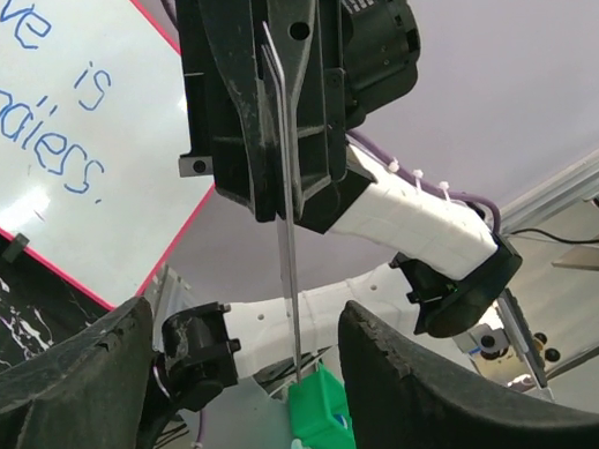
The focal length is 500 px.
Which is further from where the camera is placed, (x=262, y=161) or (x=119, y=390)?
(x=262, y=161)

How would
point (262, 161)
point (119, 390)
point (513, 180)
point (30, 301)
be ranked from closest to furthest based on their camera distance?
point (119, 390)
point (262, 161)
point (30, 301)
point (513, 180)

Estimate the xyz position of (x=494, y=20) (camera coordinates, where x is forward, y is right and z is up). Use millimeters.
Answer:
(669, 246, 259)

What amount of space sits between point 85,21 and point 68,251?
0.822 ft

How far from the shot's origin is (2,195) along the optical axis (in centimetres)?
47.7

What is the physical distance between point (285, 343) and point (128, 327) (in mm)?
392

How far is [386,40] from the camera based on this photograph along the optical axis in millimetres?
296

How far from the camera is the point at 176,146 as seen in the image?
23.81 inches

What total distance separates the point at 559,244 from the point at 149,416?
58.1cm

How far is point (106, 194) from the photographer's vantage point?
0.55m

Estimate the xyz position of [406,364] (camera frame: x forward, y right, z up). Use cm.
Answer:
(9.3, 1.9, -2.6)

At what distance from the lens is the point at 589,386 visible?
9.201 ft

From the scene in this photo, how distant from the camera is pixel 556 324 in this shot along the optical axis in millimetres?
3097

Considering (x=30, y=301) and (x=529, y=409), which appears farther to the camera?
(x=30, y=301)

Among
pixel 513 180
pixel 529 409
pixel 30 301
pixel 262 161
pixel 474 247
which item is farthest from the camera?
pixel 513 180

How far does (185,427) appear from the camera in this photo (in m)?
0.59

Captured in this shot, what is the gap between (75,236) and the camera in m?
0.53

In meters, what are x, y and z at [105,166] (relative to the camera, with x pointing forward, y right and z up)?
(0.547, -0.219, 0.065)

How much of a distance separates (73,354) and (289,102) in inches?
4.68

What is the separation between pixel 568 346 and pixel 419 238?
300.5cm

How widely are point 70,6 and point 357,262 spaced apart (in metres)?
0.54

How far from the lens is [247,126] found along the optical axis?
17.3 centimetres

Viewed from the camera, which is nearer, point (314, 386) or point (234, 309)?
point (234, 309)
